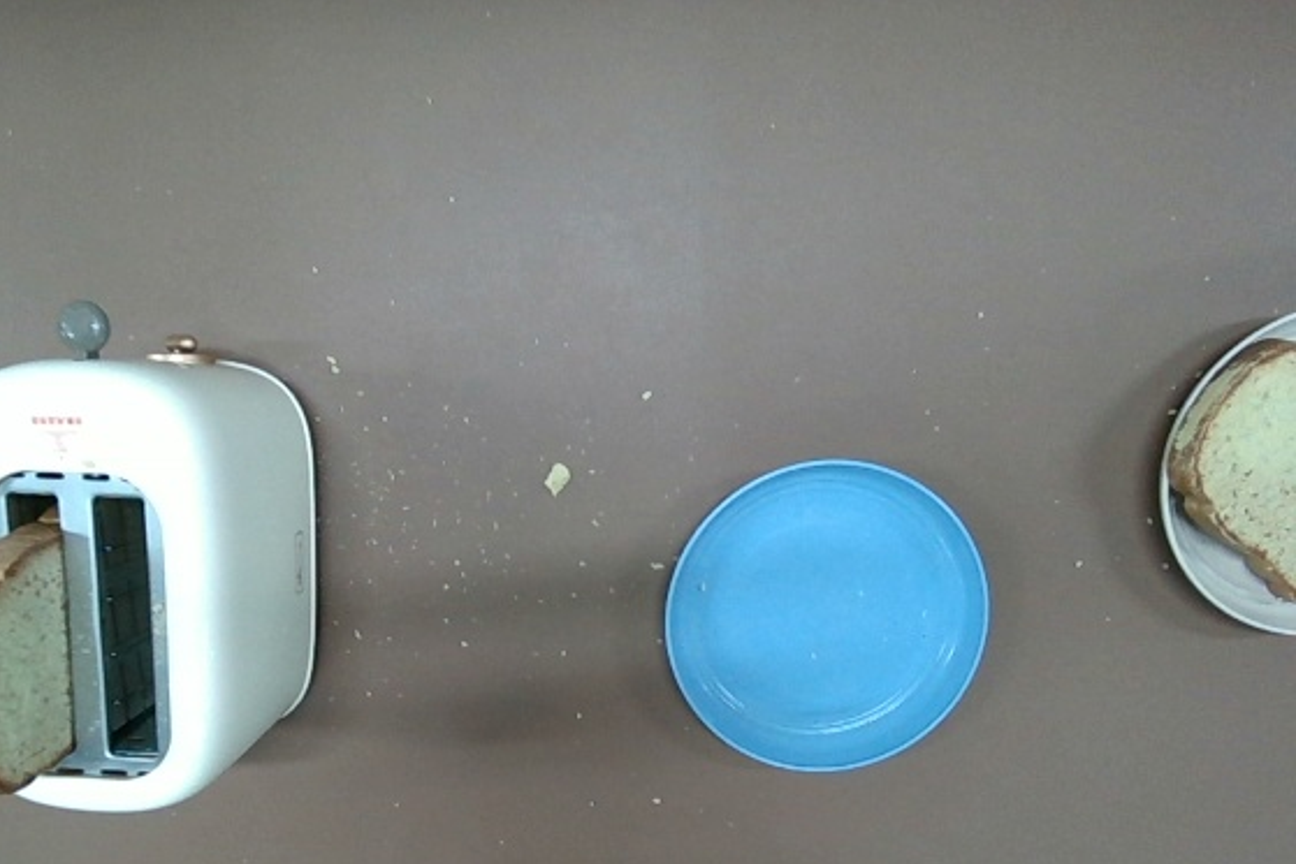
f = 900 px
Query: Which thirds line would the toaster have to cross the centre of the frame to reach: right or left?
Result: Right.
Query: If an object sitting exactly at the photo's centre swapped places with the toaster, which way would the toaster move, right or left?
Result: Right.
